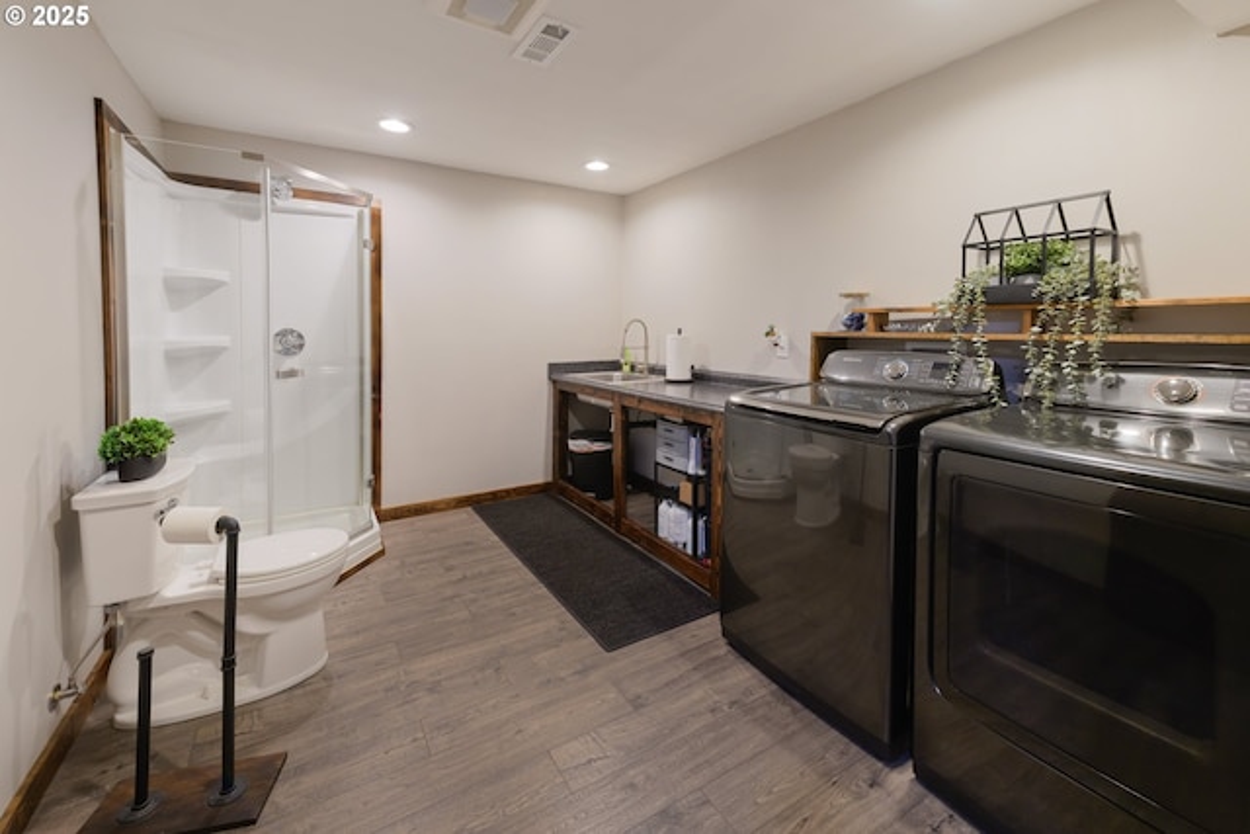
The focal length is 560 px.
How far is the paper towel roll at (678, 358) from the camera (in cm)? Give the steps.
Edge pixels: (678, 328), (678, 383)
True size ≈ 35.3 cm
Size in the image = 383 − 328 = 55 px
Depth = focal length × true size / size in the image = 560 × 35.3 / 55 = 359.4 cm
